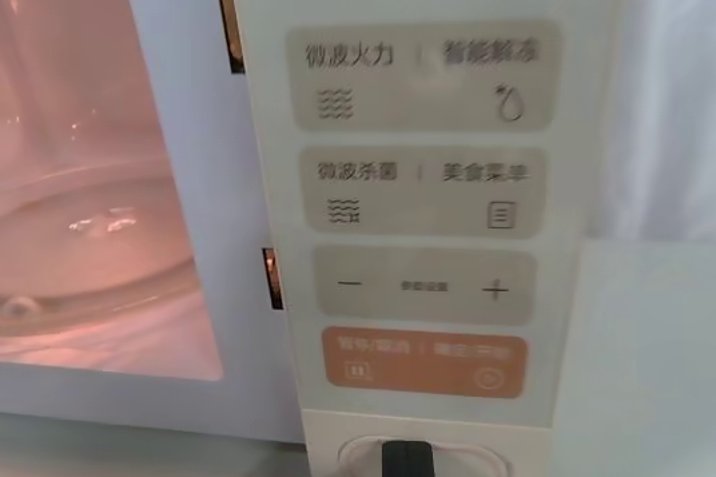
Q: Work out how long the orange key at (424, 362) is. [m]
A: 0.059 metres
